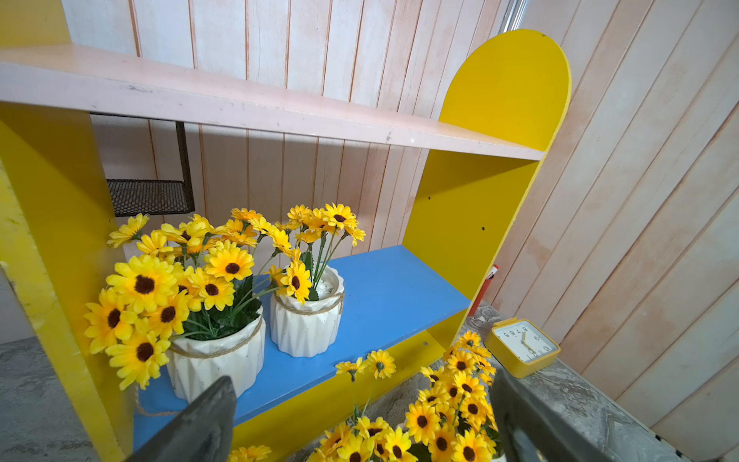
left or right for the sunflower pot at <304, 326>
left
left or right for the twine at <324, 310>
left
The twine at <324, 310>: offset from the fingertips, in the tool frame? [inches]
1.7 left; 4.6 down; 6.5 forward
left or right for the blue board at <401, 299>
right
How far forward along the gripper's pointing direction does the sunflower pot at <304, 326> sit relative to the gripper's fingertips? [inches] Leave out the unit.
6.2
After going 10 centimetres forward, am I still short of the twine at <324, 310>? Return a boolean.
True
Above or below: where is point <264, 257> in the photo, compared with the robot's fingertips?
Above
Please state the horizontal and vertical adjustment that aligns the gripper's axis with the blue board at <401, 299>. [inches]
2.6 right; 8.0 down
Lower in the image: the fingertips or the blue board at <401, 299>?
The fingertips
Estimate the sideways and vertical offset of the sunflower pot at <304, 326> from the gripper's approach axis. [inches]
2.6 left; 5.1 down
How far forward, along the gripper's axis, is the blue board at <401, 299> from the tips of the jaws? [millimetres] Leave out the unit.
289
